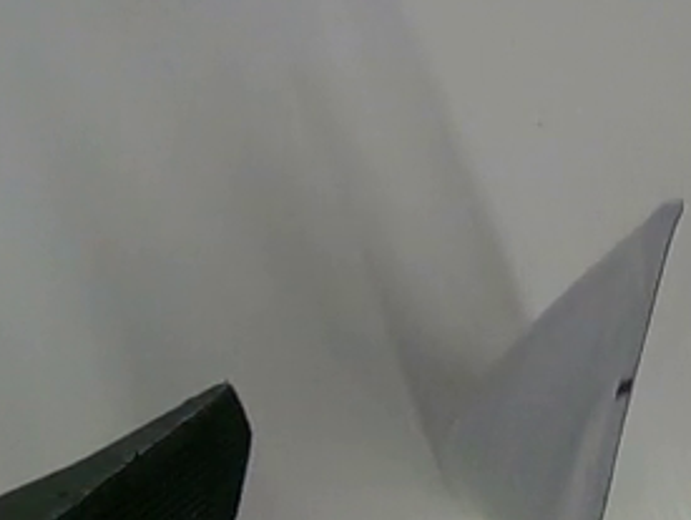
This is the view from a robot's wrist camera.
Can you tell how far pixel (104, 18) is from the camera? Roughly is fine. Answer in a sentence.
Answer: It's about 41 centimeters away.
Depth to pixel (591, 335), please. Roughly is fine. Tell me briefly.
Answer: Somewhere near 20 centimeters.
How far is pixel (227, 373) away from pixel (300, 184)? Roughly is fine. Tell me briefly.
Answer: ~8 centimeters
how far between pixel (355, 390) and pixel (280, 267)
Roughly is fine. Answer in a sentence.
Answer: I'd say 5 centimeters.
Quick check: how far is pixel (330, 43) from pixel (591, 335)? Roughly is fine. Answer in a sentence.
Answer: That's roughly 24 centimeters.
